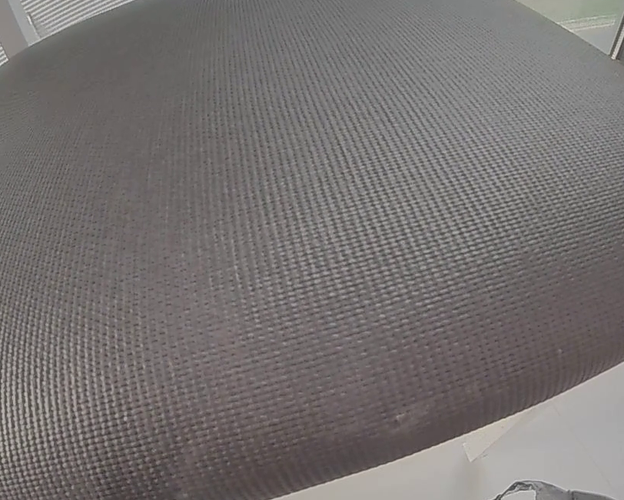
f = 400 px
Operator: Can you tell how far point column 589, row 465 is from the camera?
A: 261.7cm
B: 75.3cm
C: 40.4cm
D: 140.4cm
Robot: C
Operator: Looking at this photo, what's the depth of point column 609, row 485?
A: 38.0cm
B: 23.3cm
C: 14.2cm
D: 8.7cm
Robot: A
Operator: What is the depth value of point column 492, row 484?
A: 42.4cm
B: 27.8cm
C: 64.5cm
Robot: A
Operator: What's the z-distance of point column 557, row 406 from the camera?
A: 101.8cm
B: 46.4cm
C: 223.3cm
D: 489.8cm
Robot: B
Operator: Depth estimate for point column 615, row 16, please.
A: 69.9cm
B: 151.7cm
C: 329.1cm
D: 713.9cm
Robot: A
